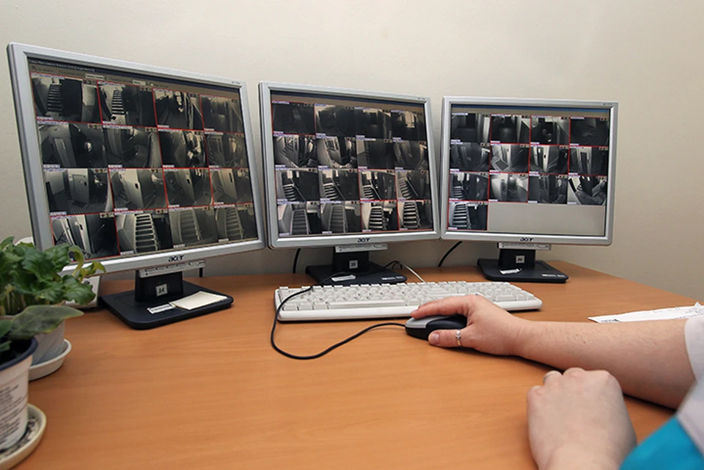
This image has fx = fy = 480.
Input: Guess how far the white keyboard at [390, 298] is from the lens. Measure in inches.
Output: 30.7 inches
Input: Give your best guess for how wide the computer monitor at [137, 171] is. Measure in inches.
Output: 16.1 inches
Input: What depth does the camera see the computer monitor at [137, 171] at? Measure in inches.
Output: 29.7 inches
